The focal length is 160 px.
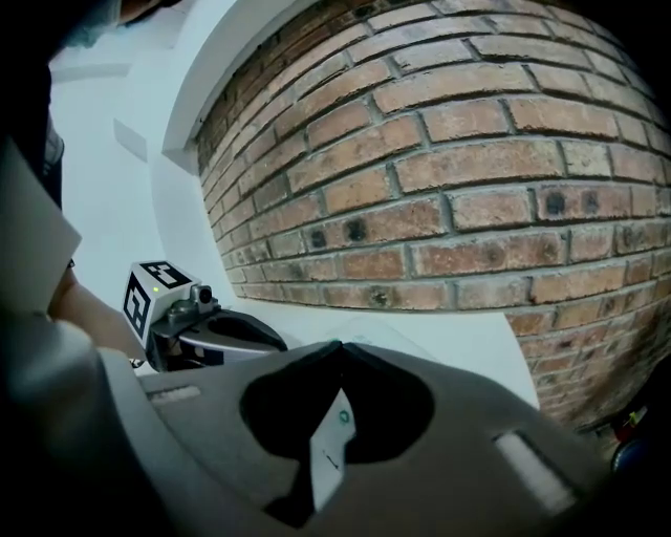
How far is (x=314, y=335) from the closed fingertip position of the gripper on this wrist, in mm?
199

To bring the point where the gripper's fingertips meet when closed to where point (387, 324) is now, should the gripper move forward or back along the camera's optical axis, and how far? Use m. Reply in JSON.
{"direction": "forward", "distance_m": 0.147}

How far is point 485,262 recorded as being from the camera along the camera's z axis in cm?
17.0

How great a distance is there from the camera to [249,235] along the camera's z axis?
0.399m

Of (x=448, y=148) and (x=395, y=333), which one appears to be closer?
(x=448, y=148)

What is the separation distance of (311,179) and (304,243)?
122mm

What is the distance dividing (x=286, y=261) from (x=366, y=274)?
189mm

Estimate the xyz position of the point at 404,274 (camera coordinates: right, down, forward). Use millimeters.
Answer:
(102, 14, 235)

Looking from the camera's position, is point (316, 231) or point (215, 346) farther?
point (316, 231)

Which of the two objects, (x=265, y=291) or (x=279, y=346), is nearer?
(x=279, y=346)

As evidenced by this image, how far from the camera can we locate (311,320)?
12.72 inches

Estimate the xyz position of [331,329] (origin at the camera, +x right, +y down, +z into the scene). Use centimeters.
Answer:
(-1.2, 12.1, 28.5)

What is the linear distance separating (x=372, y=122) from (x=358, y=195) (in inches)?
4.41

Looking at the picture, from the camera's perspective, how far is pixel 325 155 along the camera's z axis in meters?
0.229

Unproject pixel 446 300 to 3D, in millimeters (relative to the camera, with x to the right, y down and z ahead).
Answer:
(165, 54, 214)

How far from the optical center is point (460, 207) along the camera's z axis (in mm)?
167

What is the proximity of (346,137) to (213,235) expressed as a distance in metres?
0.620

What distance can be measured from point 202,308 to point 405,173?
0.311 m

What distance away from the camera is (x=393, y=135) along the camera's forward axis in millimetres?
174

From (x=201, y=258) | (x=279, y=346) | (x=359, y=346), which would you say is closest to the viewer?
(x=359, y=346)

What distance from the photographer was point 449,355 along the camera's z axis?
0.166m

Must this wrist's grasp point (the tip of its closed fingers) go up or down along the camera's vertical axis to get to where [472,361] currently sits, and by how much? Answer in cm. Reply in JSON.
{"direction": "down", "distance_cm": 6.4}

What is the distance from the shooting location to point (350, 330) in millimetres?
268

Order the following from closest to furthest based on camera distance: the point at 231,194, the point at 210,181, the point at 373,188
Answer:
the point at 373,188, the point at 231,194, the point at 210,181

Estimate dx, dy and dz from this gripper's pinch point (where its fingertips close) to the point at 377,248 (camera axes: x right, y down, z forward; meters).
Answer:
(0.068, -0.080, 0.135)

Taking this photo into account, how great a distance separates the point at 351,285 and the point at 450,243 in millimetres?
175

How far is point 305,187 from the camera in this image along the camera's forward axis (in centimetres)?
26.7
